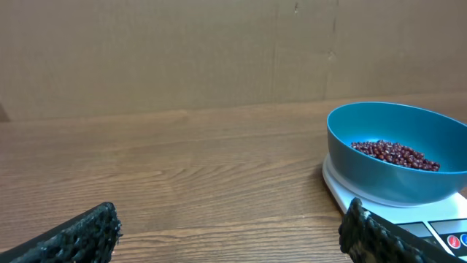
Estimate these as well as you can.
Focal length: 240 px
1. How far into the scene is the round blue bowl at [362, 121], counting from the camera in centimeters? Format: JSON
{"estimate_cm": 36.9}
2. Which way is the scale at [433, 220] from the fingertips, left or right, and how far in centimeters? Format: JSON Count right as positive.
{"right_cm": 23.0}
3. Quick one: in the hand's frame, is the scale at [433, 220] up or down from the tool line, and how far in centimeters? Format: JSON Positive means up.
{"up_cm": -13.7}
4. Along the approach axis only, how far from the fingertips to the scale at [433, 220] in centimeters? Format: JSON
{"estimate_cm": 12.8}
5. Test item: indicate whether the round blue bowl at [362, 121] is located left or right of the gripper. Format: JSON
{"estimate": "right"}
